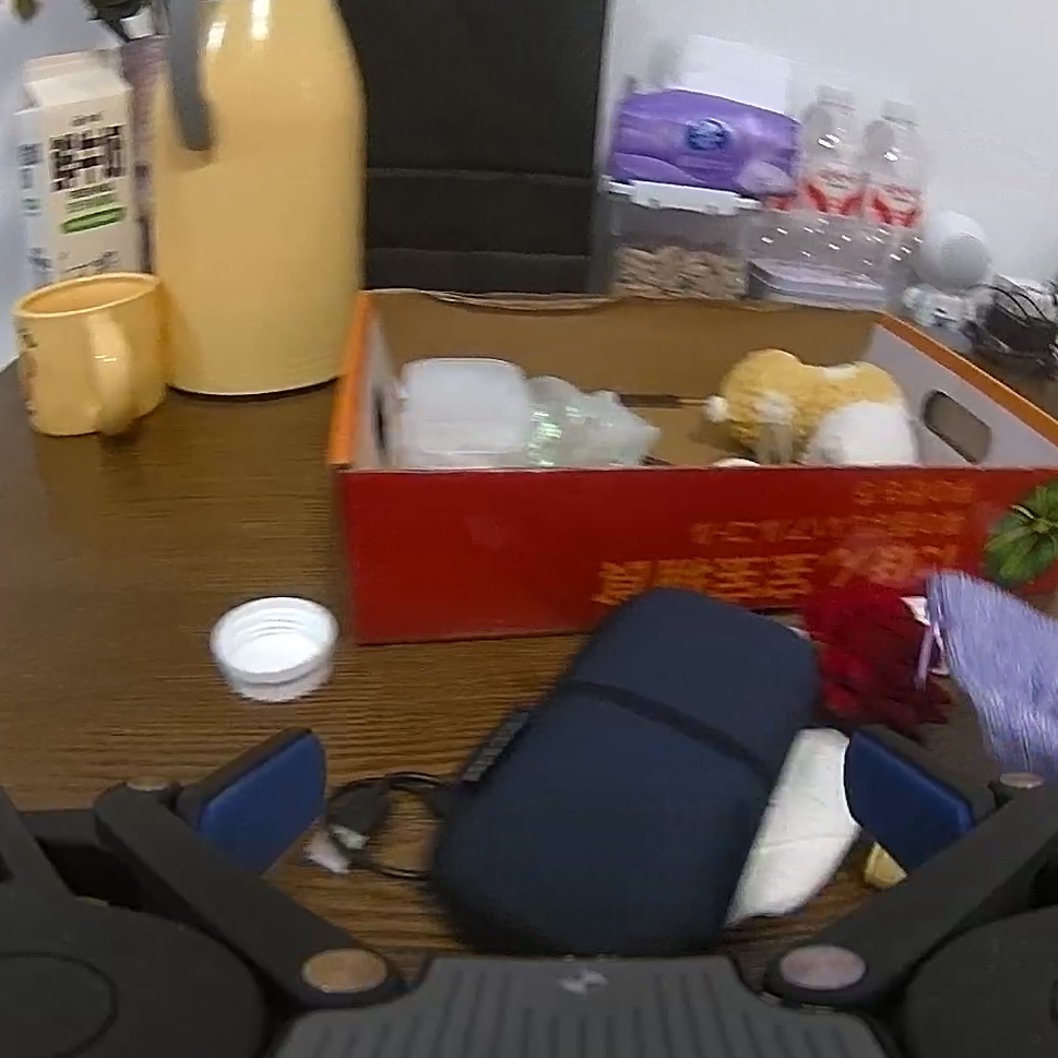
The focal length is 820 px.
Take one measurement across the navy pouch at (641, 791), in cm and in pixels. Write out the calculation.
True size ≈ 6.8 cm
Endpoints: (511, 736), (753, 839)
Apparent size = √((753 - 511)² + (839 - 736)²) = 263 px
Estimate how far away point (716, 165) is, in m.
0.550
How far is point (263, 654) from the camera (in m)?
0.253
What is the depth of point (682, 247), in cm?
59.2
